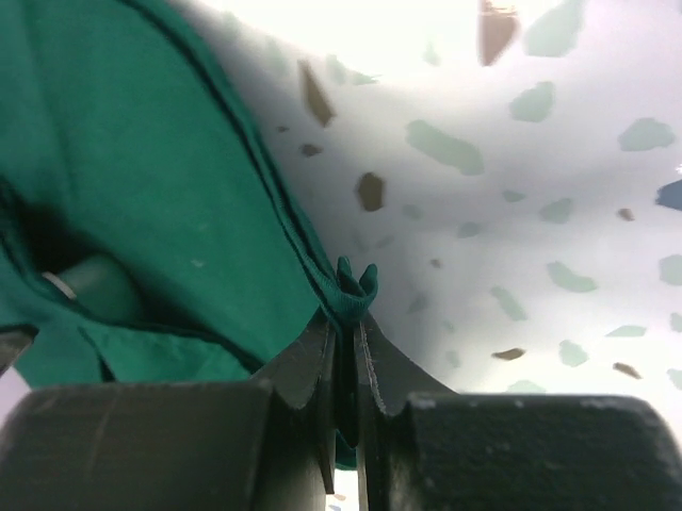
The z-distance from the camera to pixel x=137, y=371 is 30.5 centimeters.
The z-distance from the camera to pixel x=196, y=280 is 27.4 centimeters.
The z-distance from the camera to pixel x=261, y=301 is 25.3 centimeters.
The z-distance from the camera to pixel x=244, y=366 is 29.1 centimeters.
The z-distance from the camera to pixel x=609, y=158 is 13.2 centimeters.
